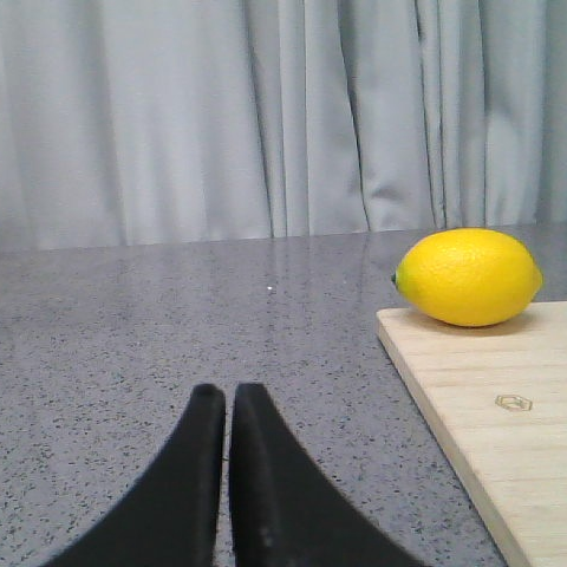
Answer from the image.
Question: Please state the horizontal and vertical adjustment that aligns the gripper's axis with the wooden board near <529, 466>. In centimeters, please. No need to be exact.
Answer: 13 right / 10 down

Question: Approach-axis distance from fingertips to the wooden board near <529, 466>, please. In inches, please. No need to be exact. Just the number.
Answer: 4

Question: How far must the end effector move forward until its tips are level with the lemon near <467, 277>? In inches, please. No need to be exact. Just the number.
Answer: 9

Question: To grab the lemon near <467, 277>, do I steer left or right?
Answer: right

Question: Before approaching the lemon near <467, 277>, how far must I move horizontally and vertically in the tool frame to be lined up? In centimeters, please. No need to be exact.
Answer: 15 right / 7 down

